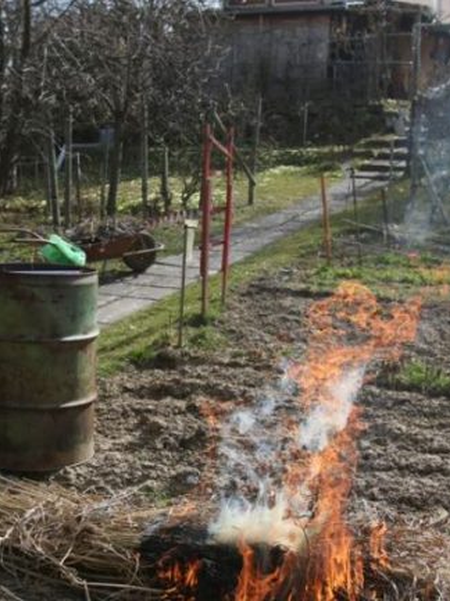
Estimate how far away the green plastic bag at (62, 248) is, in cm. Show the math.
Endpoints: (45, 240), (86, 264)
Physical size ≈ 25.2 cm
Size in the image = √((86 − 45)² + (264 − 240)²) = 48 px
Focal length ≈ 900 px
Distance from the camera = focal length × physical size ÷ size in the image = 900 × 25.2 ÷ 48 = 472.5 cm
